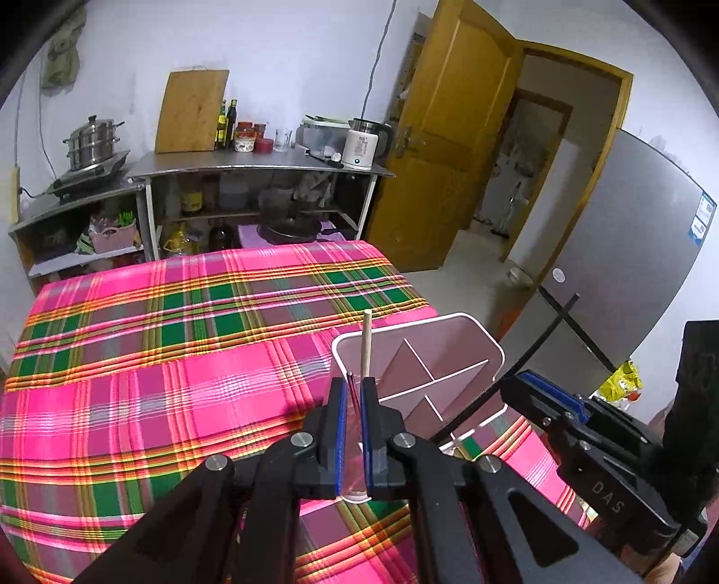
In camera coordinates, pixel (530,146) has a depth of 247cm.
From the lens, pixel (325,286) is about 47cm away.
Measured from the camera, pixel (386,151) is 115cm away.
Depth-wise, pixel (502,143) exceeds pixel (463,151) by 116cm.
The 3D distance between pixel (463,151) and pixel (530,146) comes to 215cm.
From the viewpoint of this photo, pixel (321,219) is 148cm away.
Pixel (170,512) is at a depth of 4cm.
The segment joining pixel (170,512) and pixel (386,151) has a length of 139cm.
